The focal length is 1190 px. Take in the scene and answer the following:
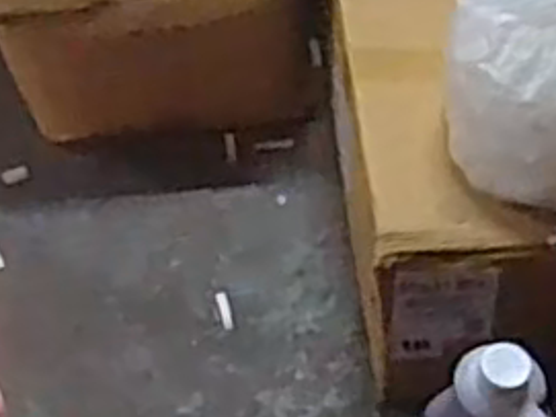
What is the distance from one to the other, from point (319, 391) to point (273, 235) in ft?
0.67

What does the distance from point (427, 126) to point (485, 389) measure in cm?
31.0

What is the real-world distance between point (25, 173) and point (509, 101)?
2.039ft

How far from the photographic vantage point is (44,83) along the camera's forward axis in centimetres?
143.1

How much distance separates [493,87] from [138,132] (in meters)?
0.54

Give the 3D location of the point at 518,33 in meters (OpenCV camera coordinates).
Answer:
(0.209, -0.152, 1.038)

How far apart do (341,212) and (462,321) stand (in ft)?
0.91

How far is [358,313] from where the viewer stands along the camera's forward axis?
4.227ft

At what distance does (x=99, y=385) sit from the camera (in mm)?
1242

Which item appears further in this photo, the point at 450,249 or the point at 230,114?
the point at 230,114

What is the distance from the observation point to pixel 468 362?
99.6 centimetres

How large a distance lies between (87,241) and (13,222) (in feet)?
0.30

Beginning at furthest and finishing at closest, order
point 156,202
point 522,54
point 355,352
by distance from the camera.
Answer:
point 156,202 > point 355,352 > point 522,54

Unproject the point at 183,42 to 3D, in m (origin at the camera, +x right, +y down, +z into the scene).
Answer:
(-0.111, -0.196, 1.421)

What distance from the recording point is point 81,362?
1.26 m

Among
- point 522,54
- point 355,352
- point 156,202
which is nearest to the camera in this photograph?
point 522,54

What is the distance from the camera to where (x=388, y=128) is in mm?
1181

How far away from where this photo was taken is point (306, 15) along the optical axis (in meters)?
1.49

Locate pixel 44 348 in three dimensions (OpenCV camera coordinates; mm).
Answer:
(-248, 148, 1268)

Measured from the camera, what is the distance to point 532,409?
0.99 m

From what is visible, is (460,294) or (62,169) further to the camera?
(62,169)

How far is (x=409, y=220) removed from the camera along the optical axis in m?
1.09

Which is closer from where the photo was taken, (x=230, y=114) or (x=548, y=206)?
(x=548, y=206)
